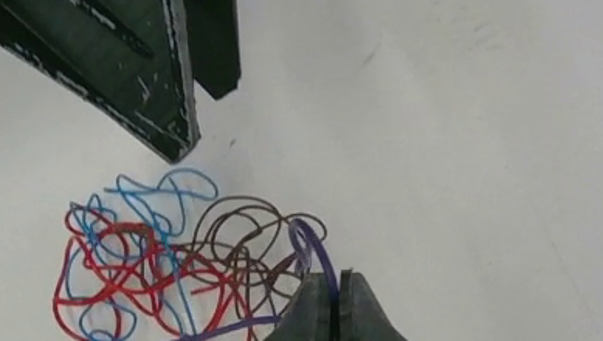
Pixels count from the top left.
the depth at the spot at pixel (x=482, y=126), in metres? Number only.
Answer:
0.467
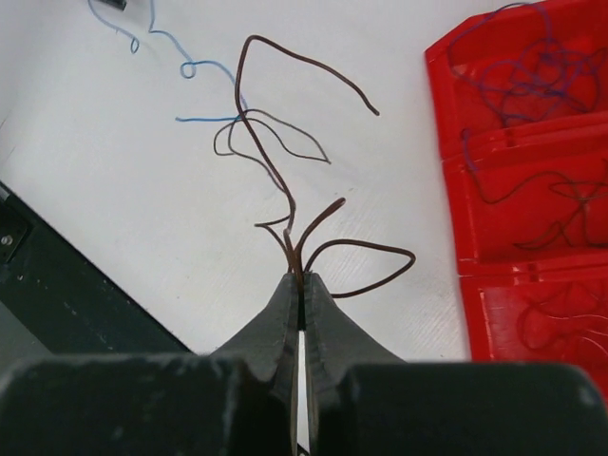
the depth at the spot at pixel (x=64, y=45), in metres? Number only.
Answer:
0.590
